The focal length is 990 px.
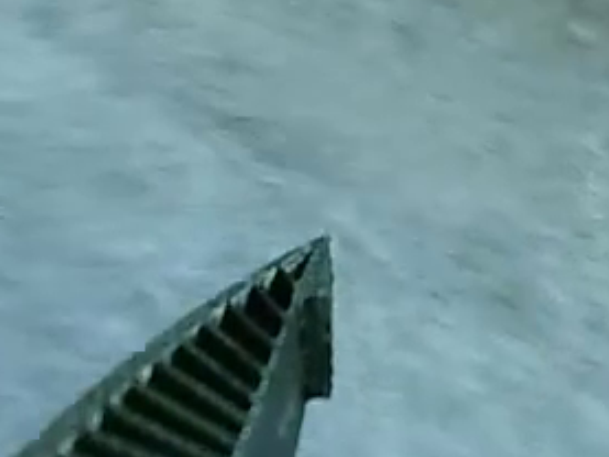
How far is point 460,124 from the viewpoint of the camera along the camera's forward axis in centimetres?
24.4

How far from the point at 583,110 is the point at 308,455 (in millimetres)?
119

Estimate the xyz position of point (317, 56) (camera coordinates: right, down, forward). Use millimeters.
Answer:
(3, -44, 249)

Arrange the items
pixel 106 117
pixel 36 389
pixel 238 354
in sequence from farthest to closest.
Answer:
pixel 106 117
pixel 36 389
pixel 238 354

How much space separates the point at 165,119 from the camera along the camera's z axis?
0.230 meters

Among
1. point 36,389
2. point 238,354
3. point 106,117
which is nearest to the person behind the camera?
point 238,354

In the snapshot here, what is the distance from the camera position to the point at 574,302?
0.720 feet

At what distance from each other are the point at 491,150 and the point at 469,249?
0.030 meters

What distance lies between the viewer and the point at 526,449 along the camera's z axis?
0.199 meters

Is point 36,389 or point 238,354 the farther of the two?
point 36,389

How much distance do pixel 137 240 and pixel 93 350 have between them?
0.026 metres

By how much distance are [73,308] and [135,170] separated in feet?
0.115

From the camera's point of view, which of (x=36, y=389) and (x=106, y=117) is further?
(x=106, y=117)

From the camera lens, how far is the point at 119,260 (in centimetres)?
20.9

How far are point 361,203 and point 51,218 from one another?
66mm

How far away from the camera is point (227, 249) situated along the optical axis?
214 millimetres

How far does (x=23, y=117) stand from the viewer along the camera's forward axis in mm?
224

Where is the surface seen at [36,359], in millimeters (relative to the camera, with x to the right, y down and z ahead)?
(-50, 24, 195)

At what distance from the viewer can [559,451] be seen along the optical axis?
199 millimetres

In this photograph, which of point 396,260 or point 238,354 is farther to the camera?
point 396,260

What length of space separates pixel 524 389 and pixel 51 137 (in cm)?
11.5

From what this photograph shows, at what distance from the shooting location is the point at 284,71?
244 mm

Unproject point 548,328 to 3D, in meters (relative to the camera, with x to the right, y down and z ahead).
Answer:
(0.053, 0.022, 0.214)
